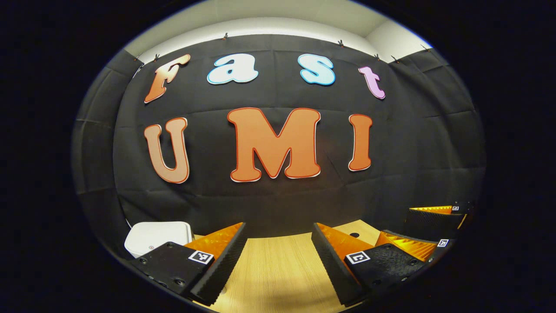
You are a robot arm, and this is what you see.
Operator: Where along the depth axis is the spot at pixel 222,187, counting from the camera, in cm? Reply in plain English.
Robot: Approximately 52.7 cm.
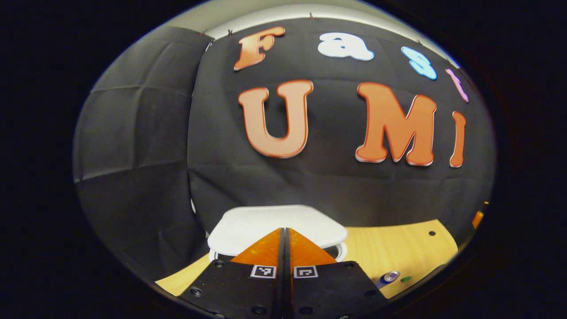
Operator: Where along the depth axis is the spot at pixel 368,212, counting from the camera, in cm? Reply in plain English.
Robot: Approximately 49.8 cm.
